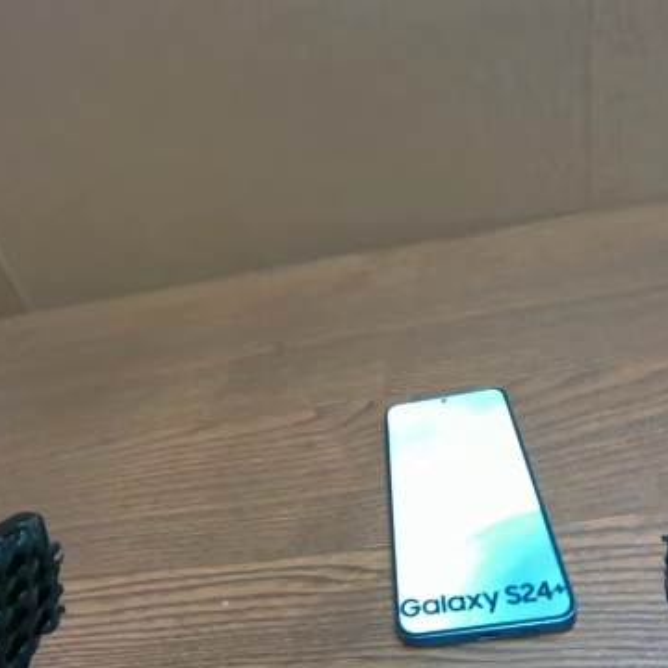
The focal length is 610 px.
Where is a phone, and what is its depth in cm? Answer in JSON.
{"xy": [481, 581], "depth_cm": 25.7}
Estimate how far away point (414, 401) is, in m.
0.372
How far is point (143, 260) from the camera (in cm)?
66.4
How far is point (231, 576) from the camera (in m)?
0.303
